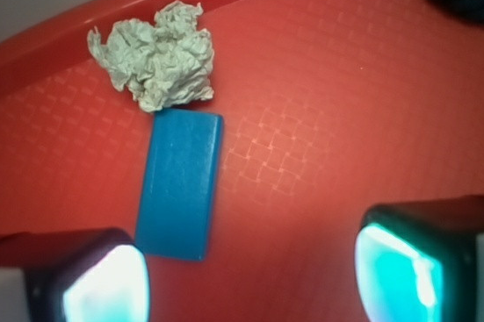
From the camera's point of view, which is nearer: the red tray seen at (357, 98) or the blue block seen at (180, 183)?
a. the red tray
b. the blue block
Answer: b
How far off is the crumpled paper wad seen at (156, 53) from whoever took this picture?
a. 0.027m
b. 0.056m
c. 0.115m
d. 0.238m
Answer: c
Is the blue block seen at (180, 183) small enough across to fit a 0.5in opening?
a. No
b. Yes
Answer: a
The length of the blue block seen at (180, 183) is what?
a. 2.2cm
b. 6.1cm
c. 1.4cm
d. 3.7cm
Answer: b
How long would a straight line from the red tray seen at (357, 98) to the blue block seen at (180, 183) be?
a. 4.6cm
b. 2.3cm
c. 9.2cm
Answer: c
